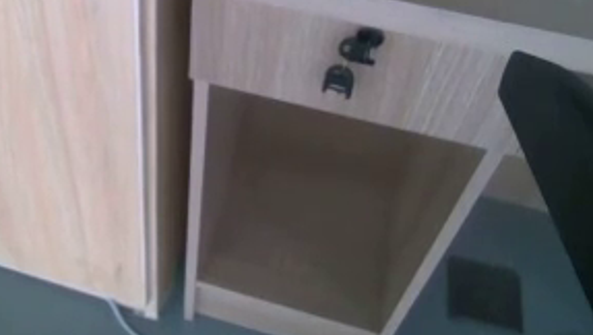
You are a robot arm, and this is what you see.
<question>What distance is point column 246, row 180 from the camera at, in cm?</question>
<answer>Approximately 108.0 cm.</answer>
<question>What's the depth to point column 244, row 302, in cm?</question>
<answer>Roughly 100.5 cm.</answer>
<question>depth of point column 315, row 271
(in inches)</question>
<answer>Depth: 40.2 in.</answer>
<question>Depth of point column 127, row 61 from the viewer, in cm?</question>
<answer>It's about 60.4 cm away.</answer>
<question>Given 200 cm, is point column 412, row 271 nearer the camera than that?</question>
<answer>yes</answer>
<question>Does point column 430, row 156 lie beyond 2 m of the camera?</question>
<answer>no</answer>
